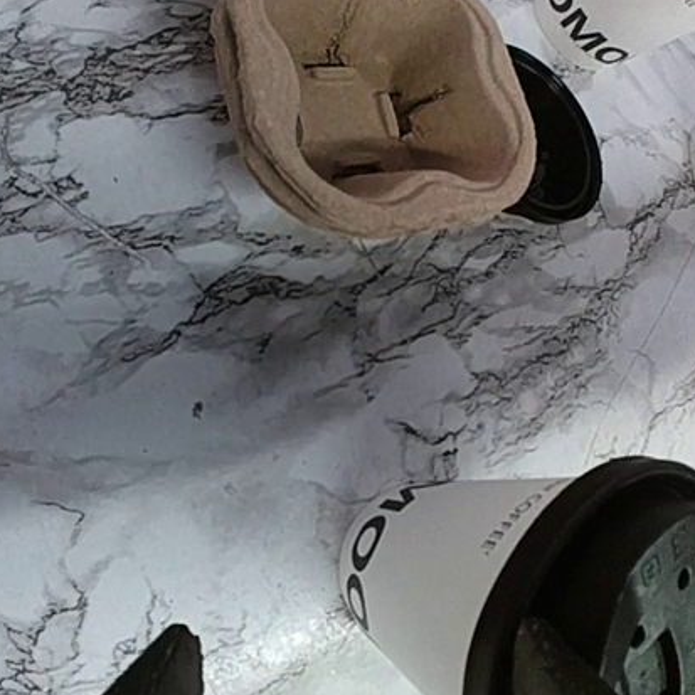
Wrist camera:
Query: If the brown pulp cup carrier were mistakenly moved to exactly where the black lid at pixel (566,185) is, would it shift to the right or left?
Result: right
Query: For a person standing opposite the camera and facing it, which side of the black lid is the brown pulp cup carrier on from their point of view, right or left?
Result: right
